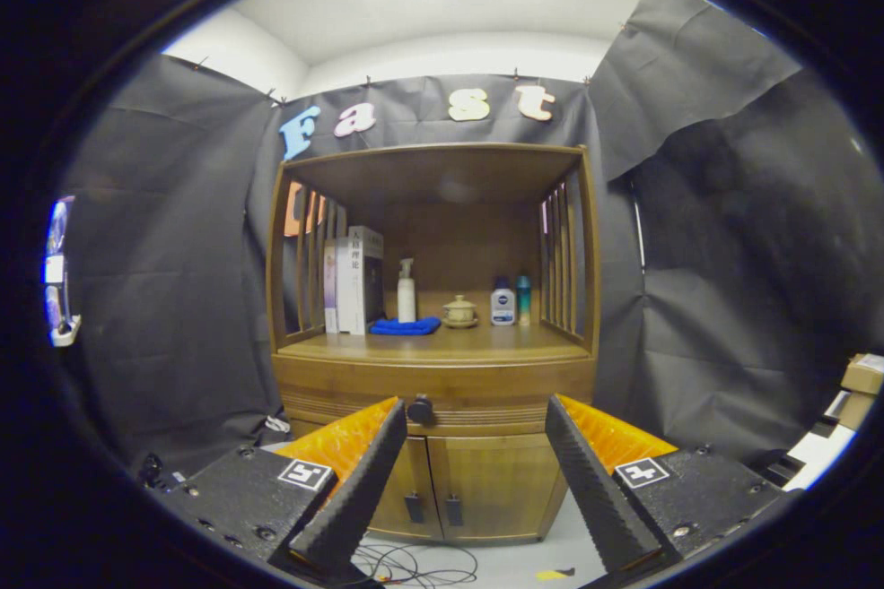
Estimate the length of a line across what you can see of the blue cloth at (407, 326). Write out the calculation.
Actual span ≈ 14.8 cm
Endpoints: (372, 326), (437, 326)
Span in pixels = 437 - 372 = 65 px
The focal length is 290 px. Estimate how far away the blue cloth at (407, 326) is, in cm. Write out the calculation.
Depth = focal length * actual span / span in pixels = 290 * 14.8 / 65 = 66.0 cm
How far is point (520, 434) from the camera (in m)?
0.410
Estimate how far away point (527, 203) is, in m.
0.741
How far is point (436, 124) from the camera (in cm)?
98.0
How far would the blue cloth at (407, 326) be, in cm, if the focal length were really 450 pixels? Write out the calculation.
Depth = focal length * actual span / span in pixels = 450 * 14.8 / 65 = 102.5 cm
